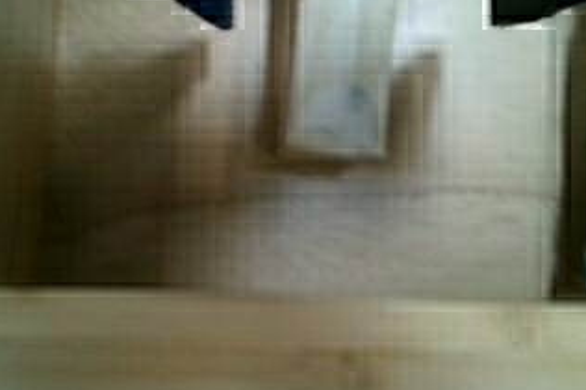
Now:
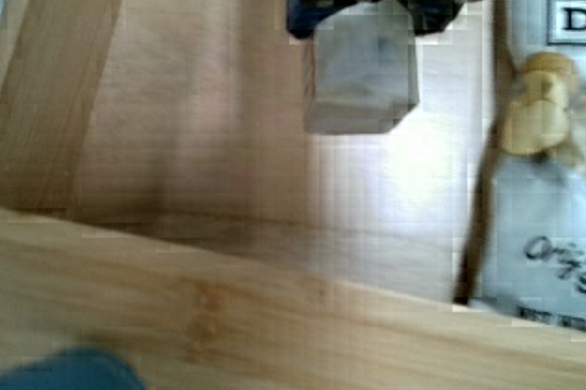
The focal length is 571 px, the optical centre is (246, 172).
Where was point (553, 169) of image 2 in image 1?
out of view
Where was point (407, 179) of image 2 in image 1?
[483, 113]
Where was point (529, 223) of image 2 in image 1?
out of view
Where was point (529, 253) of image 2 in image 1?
out of view
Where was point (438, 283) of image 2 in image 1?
[539, 237]
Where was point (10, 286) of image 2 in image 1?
out of view
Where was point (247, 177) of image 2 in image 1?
[283, 142]
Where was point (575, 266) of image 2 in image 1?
out of view
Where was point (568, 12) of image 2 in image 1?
out of view
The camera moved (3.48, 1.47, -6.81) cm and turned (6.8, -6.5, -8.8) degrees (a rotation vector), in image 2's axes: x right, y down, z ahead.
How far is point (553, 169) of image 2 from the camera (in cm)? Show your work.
In image 1: out of view, so can't triangulate
Depth ≈ 23.0 cm
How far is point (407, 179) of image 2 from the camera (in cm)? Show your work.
In image 1: (483, 113)
Lens distortion: small
With the camera's turn undone = (483, 113) rotated by (-6.8, 6.5, 8.8) degrees = (564, 223)
Disparity in x = 564 - 407 = 157 px
Pixels from centre = 564 - 246 = 318 px
Depth = (focal length · move right - pixels from centre · move ahead) / disparity = (571 · 3.48 - 318 · (-6.81)) / 157 = (1987.08 - (-2165.58)) / 157 = 4152.66 / 157 = 26.5 cm
